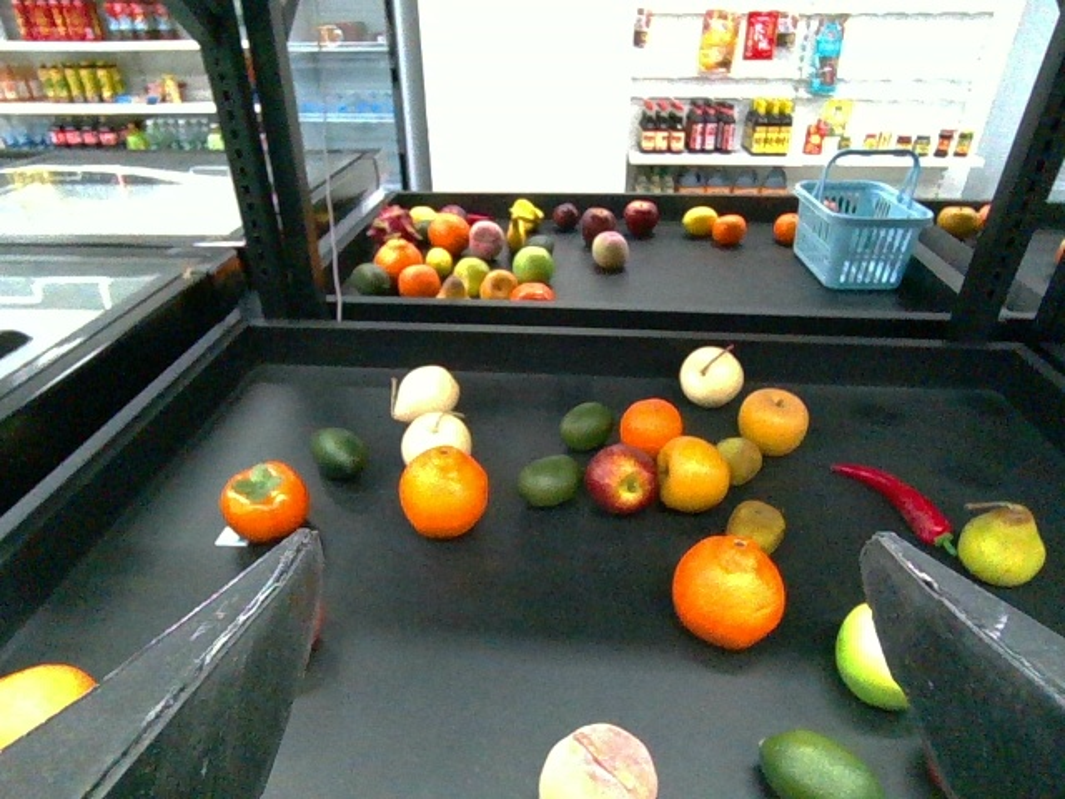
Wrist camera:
Query: Looking at the picture, what's the actual width of the orange in centimeters? Return JSON.
Result: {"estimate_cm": 10.0}
Query: What's the 3D distance the pear near column 1004, row 541 to the persimmon near column 265, row 501 in centimeters? Return JSON.
Result: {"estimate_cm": 75.8}
Query: Please give distance of the orange near column 726, row 590 from the red chilli near column 917, row 513. Answer in centimeters. Return JSON.
Result: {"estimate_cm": 31.0}
